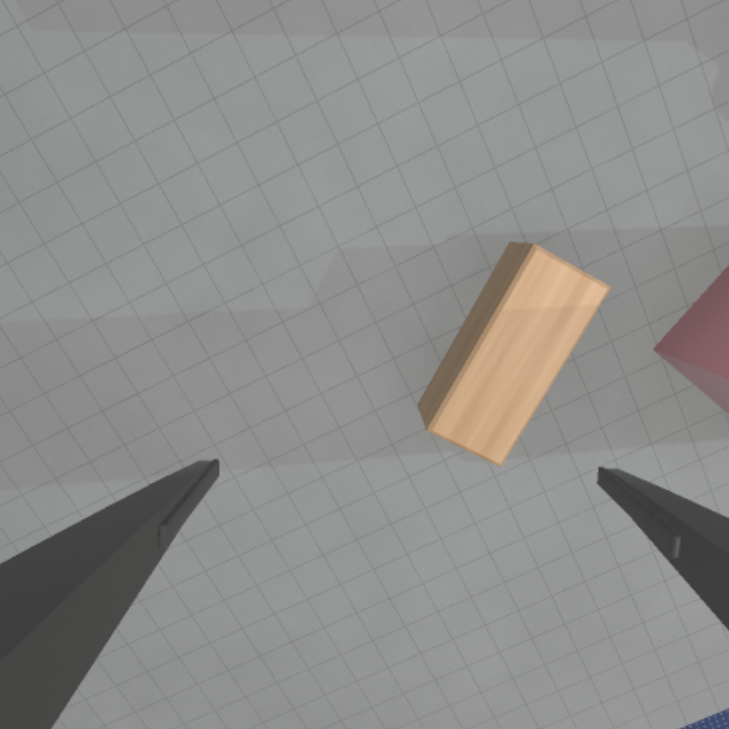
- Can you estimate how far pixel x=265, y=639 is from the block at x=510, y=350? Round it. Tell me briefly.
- My estimate is 16 centimetres.
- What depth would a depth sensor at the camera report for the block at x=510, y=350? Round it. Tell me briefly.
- Roughly 17 centimetres from the viewpoint.
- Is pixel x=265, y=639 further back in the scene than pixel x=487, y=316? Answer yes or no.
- yes
